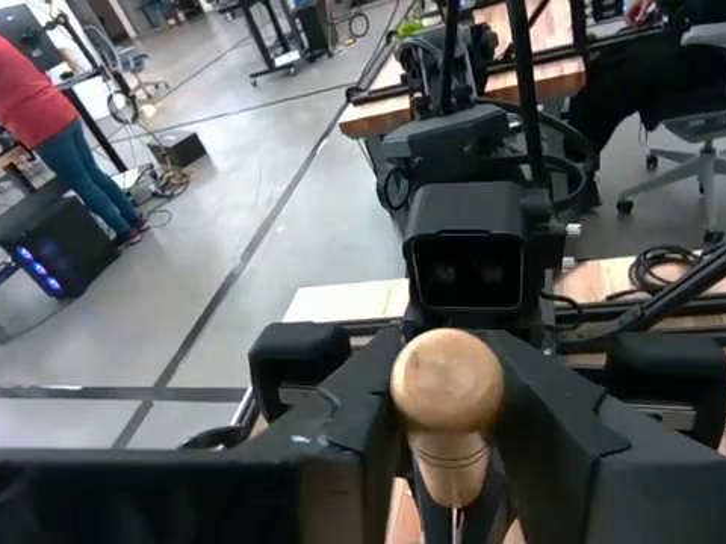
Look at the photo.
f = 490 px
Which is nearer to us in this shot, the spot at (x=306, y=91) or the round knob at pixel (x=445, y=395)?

Closer: the round knob at pixel (x=445, y=395)

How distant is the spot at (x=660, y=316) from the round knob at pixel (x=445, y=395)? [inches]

approx 23.4 inches

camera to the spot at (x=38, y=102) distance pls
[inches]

Somewhere near 108.1 inches.

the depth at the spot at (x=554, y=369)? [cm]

It's about 8.1 centimetres away.

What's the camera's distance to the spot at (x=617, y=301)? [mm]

636 millimetres or so.

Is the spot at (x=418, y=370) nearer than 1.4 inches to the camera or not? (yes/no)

No

